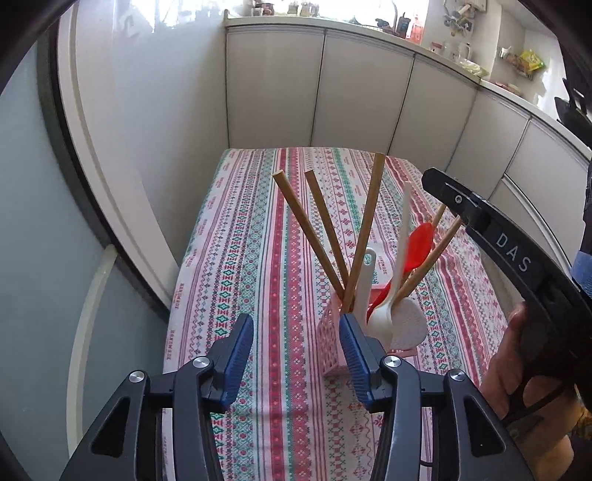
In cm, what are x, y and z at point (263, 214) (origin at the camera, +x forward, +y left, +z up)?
(41.4, 6.3, 8.5)

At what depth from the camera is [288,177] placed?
0.495 meters

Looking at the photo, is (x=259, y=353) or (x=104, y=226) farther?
(x=259, y=353)

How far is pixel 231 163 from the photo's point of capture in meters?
0.519

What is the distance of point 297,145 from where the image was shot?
100.4cm

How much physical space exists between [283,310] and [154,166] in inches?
16.37

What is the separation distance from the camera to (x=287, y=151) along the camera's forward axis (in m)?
0.577

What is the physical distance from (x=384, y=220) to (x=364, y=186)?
116mm

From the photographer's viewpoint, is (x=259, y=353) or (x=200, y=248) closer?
(x=259, y=353)

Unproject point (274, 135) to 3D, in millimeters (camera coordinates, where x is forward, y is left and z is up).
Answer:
(958, 109, 588)

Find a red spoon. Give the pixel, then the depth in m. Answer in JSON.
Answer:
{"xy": [416, 248], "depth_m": 0.183}

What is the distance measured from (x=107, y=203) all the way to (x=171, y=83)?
1.466 feet

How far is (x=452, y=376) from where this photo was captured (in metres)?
0.062

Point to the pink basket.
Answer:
(329, 333)

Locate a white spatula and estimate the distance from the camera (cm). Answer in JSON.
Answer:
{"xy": [365, 285], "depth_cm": 19.8}

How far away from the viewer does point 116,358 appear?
17.1 cm

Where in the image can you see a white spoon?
[398, 266]

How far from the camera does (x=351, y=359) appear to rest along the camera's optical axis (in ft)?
0.300

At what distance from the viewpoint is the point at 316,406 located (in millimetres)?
225

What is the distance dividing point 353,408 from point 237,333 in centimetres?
21.4

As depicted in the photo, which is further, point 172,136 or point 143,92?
point 172,136
